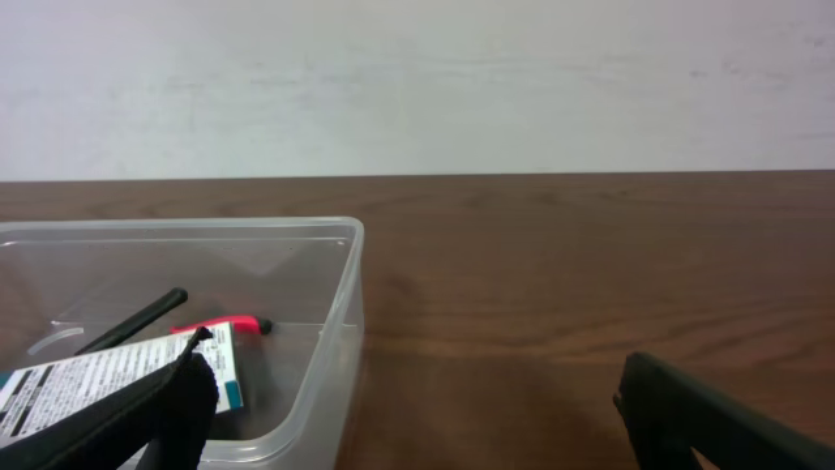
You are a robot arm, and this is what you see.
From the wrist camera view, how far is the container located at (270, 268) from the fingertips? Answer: about 26.5 cm
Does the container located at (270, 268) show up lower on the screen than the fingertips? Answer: no
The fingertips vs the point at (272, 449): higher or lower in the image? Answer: higher
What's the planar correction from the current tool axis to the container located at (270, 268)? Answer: 11.5 cm left, then 9.3 cm down
